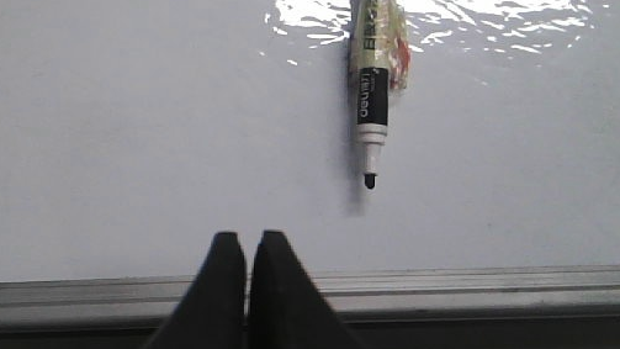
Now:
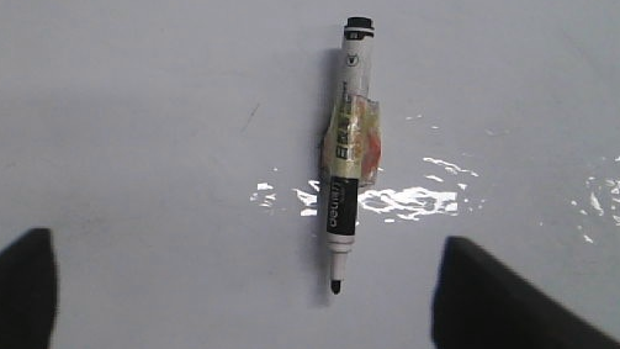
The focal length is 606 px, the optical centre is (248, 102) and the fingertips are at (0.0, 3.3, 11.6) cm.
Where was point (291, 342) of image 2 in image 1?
[324, 253]
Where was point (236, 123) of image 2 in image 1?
[259, 37]
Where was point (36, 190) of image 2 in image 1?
[60, 100]
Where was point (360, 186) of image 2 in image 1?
[390, 79]
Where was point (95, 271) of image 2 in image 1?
[116, 179]
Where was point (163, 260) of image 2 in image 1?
[186, 168]
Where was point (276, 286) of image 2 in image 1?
[306, 194]
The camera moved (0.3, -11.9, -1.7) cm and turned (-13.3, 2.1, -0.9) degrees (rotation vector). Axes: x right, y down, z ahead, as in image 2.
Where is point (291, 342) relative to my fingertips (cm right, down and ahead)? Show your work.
In image 1: (324, 253)
Lens distortion: small
With the camera's turn undone = (324, 253) rotated by (13.3, -2.1, 0.9) degrees = (298, 110)
Parallax in y = 110 − 342 = -232 px
Pixels from centre = 110 − 102 = 8 px
Depth = (focal length × move down − pixels from centre × move ahead) / parallax = (606 × (-11.9) − 8 × (-1.7)) / (-232) = (-7211.4 − (-13.6)) / (-232) = -7197.8 / (-232) = 31.0 cm
Right of the camera = (x − centre x) × depth / focal length = (291 − 248) × 31.0 / 606 = 2.2 cm
Down from the camera = (y − centre y) × depth / focal length = (342 − 102) × 31.0 / 606 = 12.3 cm
From the fingertips = (right, down, depth) − fingertips = (2.2, 12.3, 31.0) − (0.0, 3.3, 11.6) = (2.2, 9.0, 19.4) cm
Between the fingers? no
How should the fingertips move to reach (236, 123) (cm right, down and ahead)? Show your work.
In image 1: (259, 37)
Lens distortion: small
With the camera's turn undone = (259, 37) rotated by (13.3, -2.1, 0.9) degrees = (239, -112)
Parallax in y = -112 − 123 = -235 px
Pixels from centre = -112 − 102 = -214 px
Depth = (focal length × move down − pixels from centre × move ahead) / parallax = (606 × (-11.9) − (-214) × (-1.7)) / (-235) = (-7211.4 − 363.8) / (-235) = -7575.2 / (-235) = 32.2 cm
Right of the camera = (x − centre x) × depth / focal length = (236 − 248) × 32.2 / 606 = -0.6 cm
Down from the camera = (y − centre y) × depth / focal length = (123 − 102) × 32.2 / 606 = 1.1 cm
From the fingertips = (right, down, depth) − fingertips = (-0.6, 1.1, 32.2) − (0.0, 3.3, 11.6) = (-0.6, -2.2, 20.6) cm
Between the fingers? no
